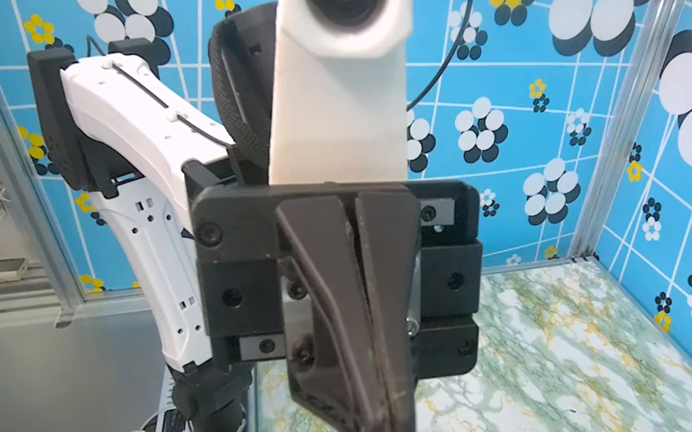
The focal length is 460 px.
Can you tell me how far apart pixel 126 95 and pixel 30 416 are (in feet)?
1.64

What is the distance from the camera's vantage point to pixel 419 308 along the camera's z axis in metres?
0.16

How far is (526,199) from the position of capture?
90.6cm

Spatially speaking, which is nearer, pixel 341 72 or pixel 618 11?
pixel 341 72

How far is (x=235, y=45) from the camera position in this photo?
225 mm

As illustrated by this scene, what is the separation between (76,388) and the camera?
2.227ft

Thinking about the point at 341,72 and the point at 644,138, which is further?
the point at 644,138

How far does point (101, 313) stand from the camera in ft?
2.65

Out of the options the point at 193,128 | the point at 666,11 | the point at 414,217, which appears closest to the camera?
the point at 414,217

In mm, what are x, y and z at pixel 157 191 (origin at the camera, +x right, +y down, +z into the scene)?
(-180, -19, 481)

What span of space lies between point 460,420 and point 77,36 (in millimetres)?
709

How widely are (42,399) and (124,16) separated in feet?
1.64

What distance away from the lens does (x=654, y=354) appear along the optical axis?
2.303 ft

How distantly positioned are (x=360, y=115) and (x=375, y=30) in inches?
1.04

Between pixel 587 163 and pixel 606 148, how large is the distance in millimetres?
43

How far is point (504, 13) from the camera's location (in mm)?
738

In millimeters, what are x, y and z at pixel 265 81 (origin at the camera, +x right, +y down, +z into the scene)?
(-34, -56, 223)

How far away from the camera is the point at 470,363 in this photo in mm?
169

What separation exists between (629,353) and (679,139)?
36.2 cm

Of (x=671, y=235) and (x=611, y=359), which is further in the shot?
(x=671, y=235)

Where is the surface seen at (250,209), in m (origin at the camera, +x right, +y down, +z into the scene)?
(-0.028, -0.001, 0.150)

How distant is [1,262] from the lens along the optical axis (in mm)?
921

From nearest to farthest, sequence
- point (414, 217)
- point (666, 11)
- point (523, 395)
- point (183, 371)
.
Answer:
point (414, 217) → point (183, 371) → point (523, 395) → point (666, 11)
